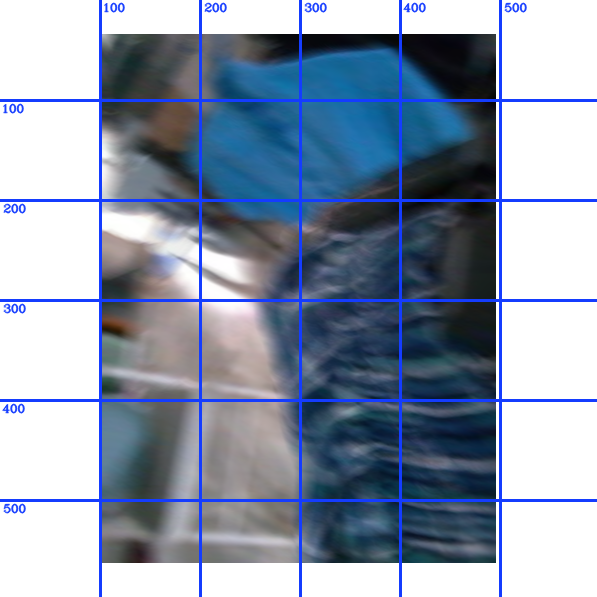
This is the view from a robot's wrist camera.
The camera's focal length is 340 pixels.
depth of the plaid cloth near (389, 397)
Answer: 72 millimeters
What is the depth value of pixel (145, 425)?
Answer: 944 millimeters
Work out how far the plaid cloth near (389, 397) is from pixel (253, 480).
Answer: 1177 millimeters
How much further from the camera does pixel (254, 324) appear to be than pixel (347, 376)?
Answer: 1334 millimeters
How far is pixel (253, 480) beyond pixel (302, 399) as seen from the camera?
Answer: 1009 millimeters
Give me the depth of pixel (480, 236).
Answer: 54 millimeters
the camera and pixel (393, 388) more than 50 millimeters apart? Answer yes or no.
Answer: yes
